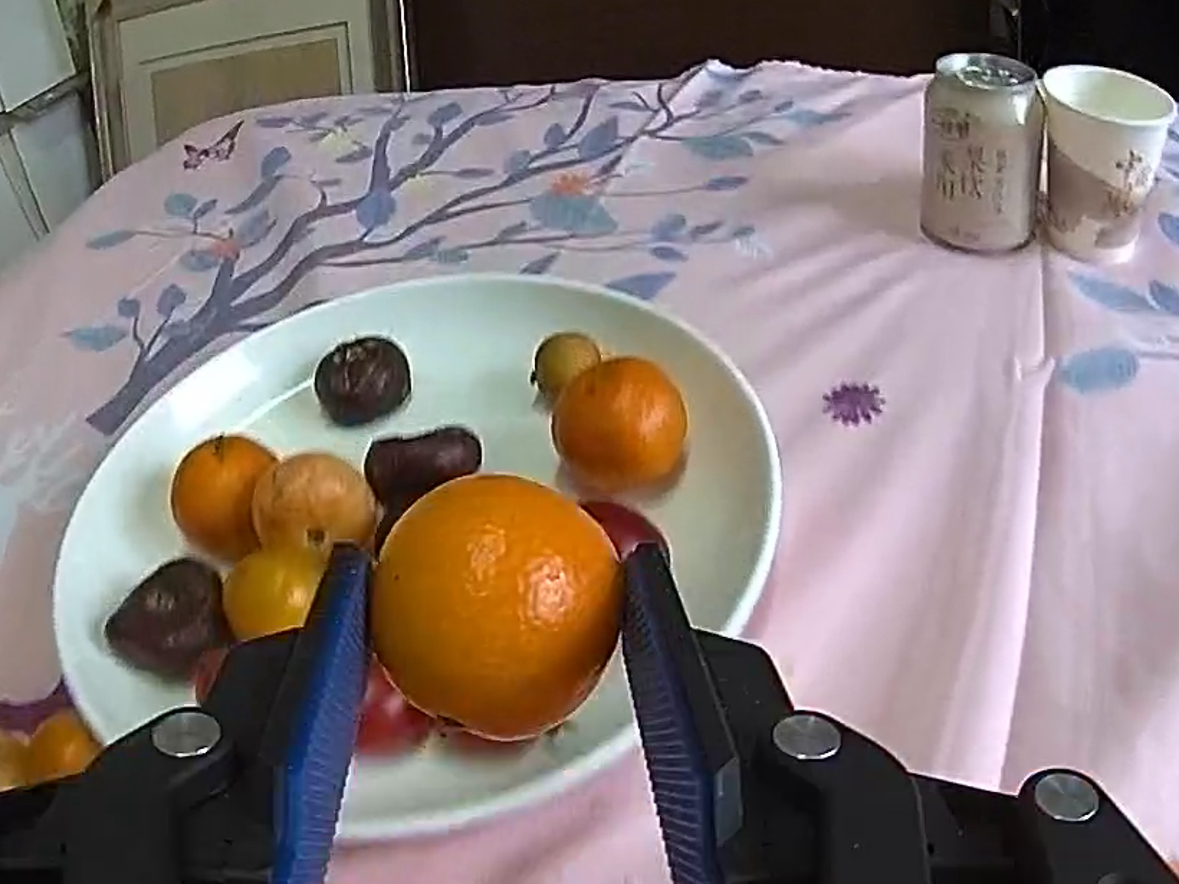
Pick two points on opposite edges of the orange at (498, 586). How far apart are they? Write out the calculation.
True size ≈ 3.6 cm
Opposite edges: (483, 740), (509, 475)
Size in the image = √((509 − 483)² + (740 − 475)²) = 266 px
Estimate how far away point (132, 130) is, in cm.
145.5
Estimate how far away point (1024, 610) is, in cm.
23.7
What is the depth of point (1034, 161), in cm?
37.5
